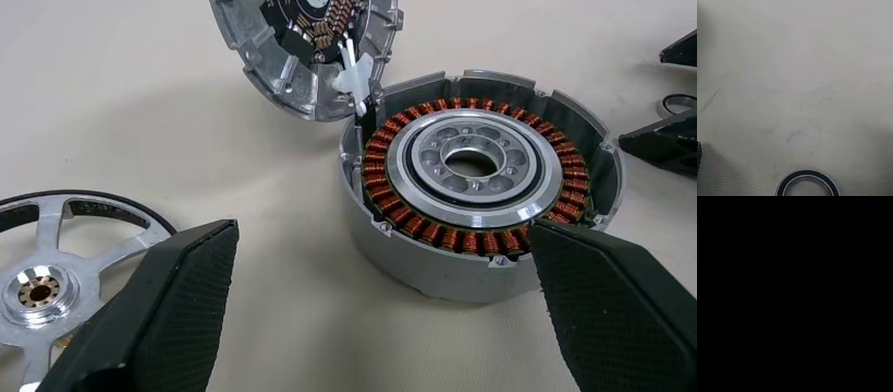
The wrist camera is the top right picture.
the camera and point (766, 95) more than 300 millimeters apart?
No.

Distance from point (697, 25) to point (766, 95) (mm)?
47 millimeters.

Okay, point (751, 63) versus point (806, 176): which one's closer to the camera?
Point (806, 176).

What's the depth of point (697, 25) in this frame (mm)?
135 millimeters.

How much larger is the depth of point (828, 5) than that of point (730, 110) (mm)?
36 millimeters.

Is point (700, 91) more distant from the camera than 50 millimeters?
Yes.

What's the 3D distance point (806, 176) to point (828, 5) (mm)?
83 millimeters.

